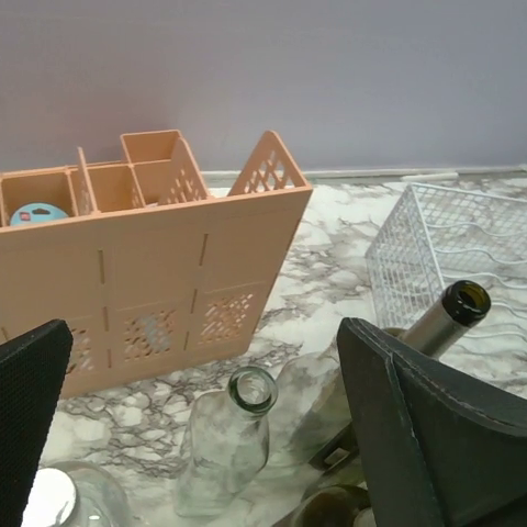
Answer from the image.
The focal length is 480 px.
If we moved the rack @ (152, 269) instead of the camera, which way sideways would it need to go to be horizontally centred in the photo?
right
To place the bottle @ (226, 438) at the rack @ (152, 269), would a person move it down or up in the picture?
up
